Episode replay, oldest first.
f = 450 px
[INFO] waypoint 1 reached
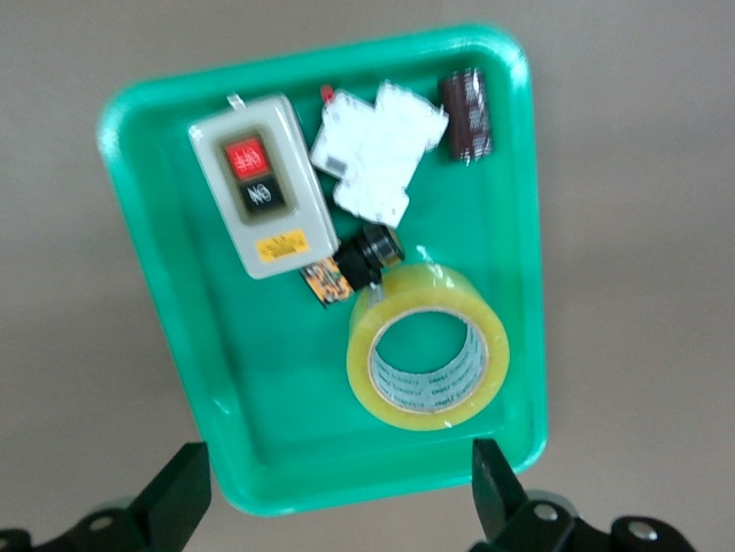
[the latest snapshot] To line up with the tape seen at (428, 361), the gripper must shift right.
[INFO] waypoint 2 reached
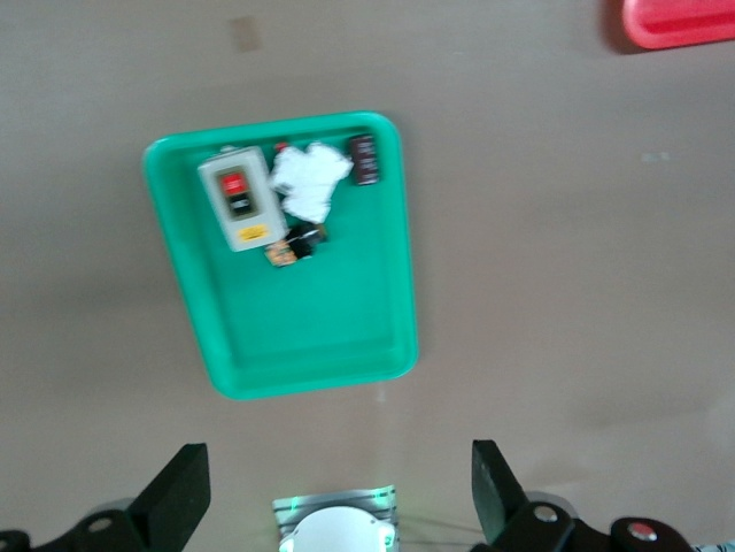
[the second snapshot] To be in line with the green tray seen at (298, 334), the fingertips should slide 3 in to the left.
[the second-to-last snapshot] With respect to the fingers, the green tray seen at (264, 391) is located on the left.
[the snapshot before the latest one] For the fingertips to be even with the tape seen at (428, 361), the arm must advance 8 in.
